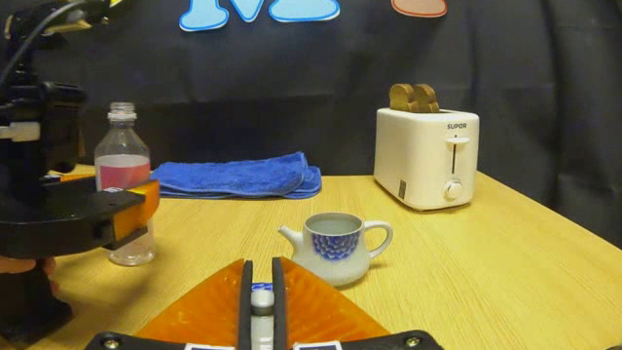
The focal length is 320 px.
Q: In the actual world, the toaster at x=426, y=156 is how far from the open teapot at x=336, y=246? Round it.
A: 24 centimetres.
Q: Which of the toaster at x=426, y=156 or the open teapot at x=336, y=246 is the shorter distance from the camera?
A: The open teapot.
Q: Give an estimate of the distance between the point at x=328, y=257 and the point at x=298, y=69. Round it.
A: 47 centimetres.
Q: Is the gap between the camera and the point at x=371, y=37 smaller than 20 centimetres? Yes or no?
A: No.
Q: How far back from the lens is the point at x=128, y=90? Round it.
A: 60 centimetres.
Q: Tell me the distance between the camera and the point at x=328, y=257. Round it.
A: 28 centimetres.
